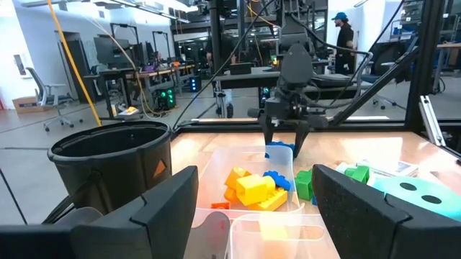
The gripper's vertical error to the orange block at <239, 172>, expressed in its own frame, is 5.9 in down.
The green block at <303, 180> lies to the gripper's right.
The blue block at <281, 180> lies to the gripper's right.
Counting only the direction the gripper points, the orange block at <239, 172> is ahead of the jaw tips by 10.4 in.
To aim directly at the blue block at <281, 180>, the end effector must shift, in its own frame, down.
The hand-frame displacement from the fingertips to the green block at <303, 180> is 4.7 in right, 6.8 in down and 10.8 in forward.
